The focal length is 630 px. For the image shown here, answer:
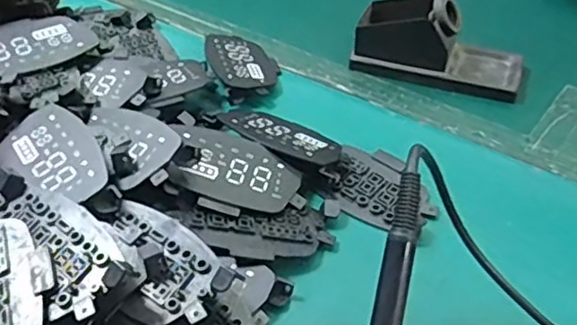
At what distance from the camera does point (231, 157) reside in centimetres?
45.6

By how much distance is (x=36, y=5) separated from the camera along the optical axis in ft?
1.949

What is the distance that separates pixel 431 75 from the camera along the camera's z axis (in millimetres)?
581

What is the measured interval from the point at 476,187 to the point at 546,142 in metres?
0.090

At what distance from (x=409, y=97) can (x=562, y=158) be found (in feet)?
0.455

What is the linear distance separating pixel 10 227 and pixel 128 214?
0.068m

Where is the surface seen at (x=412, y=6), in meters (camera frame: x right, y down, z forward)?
(0.116, -0.146, 0.592)

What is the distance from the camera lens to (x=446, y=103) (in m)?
0.567

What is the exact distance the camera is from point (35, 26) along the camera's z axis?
0.525 meters

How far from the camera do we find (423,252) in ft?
1.416

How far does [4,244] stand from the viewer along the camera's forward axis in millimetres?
356

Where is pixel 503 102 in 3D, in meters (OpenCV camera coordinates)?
(0.191, -0.054, 0.565)

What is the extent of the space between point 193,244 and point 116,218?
52mm

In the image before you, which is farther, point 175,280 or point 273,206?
point 273,206

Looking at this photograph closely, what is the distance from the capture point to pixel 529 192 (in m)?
0.477

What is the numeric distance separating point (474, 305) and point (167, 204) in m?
0.207

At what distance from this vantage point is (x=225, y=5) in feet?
2.336

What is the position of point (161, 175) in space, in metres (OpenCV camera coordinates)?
(-0.083, 0.008, 0.410)

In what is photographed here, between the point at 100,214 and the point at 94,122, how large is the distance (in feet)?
0.315
